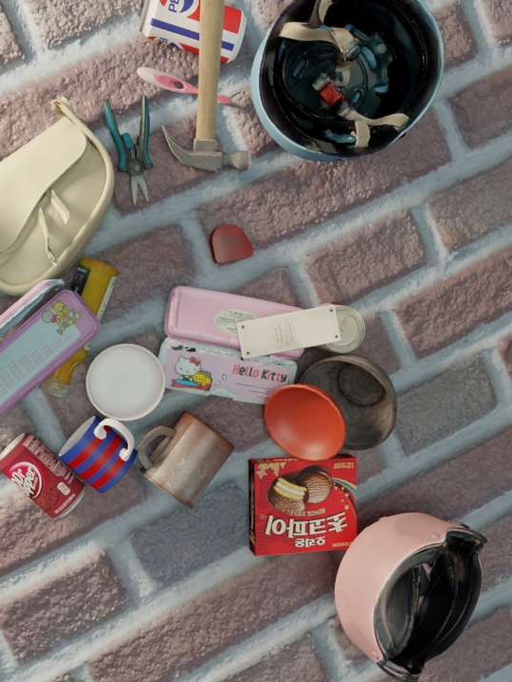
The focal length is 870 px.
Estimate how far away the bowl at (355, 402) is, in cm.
122.9
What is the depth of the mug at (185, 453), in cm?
118.0
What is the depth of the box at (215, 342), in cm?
121.0
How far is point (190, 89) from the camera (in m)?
1.183
